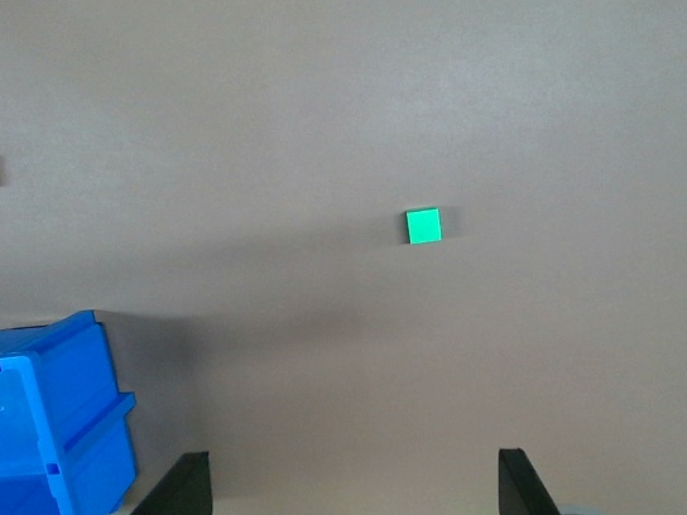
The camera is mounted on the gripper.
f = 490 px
- check: width of the green cube at <423, 221> < 6.3 centimeters?
- Yes.
- So how far away from us is the green cube at <423, 221> in this picture?
- About 55.0 centimeters.
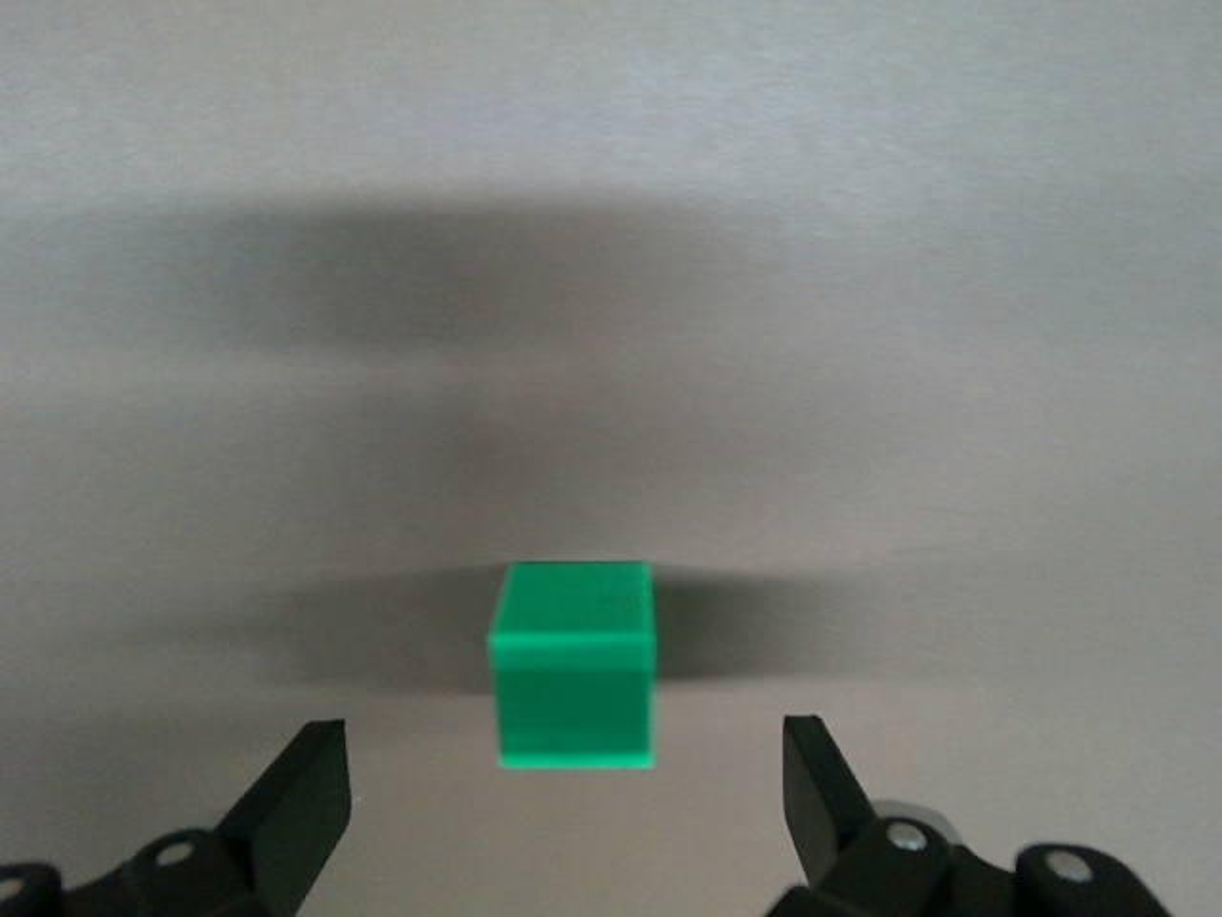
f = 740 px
- So how far away from us is the green cube at <569, 639> in this picture?
- About 15.5 centimeters.
